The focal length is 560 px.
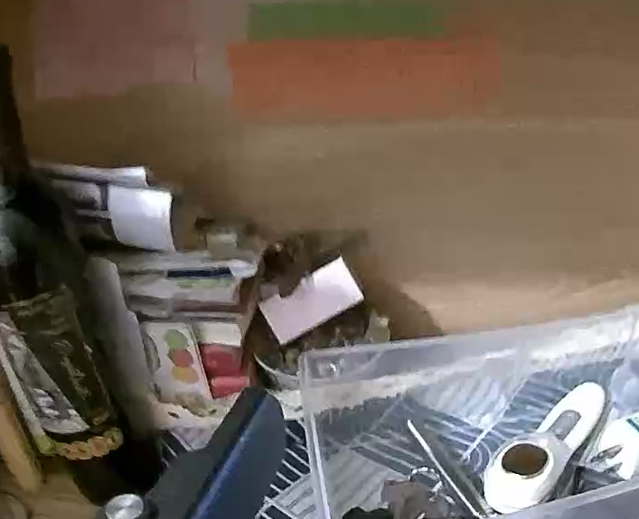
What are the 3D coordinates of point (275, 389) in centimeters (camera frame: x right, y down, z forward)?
(-3.6, 9.6, 40.6)

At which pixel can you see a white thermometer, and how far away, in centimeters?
[548,451], 29.8 centimeters

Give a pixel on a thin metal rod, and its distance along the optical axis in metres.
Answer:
(446, 468), 0.336 metres

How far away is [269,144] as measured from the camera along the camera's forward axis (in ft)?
1.41

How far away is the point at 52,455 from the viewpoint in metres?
0.37

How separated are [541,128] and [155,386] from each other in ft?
1.18

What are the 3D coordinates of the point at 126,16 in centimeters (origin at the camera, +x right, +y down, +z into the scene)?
(-16.2, -18.3, 38.8)

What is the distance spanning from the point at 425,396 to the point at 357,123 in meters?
0.21

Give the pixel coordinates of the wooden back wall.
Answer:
(607, 171)

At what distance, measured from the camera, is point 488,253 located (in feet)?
1.51

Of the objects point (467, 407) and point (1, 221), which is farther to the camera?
point (467, 407)

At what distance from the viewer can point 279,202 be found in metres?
0.45

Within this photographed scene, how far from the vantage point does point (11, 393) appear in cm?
33.9

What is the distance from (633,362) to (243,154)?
0.35 metres

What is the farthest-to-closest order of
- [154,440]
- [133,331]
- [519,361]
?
1. [519,361]
2. [154,440]
3. [133,331]

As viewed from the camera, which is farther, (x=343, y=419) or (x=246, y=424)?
(x=343, y=419)

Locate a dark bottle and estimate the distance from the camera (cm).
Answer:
(39, 316), 27.8 cm

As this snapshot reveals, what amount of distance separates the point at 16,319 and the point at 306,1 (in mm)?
290

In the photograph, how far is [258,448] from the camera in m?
0.10

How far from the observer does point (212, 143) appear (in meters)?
0.43

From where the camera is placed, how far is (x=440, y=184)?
0.44 meters
